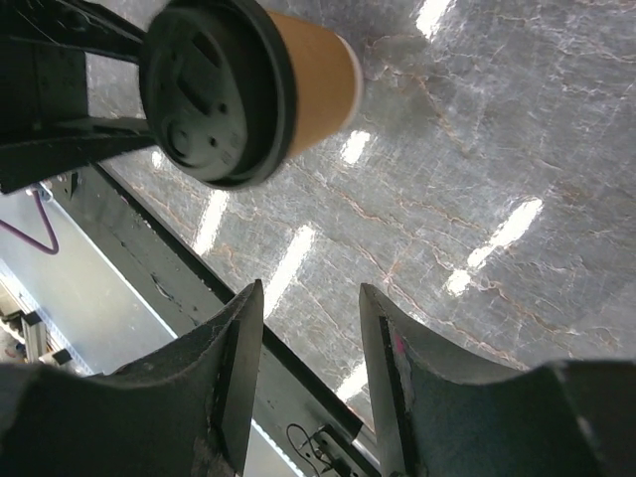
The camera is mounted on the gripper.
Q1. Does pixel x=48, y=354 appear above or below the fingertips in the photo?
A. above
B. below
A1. B

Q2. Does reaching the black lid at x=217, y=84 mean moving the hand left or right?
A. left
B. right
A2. A

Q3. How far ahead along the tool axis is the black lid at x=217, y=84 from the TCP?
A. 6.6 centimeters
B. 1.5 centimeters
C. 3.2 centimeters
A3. A

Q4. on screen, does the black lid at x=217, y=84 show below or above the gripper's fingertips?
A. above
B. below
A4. A

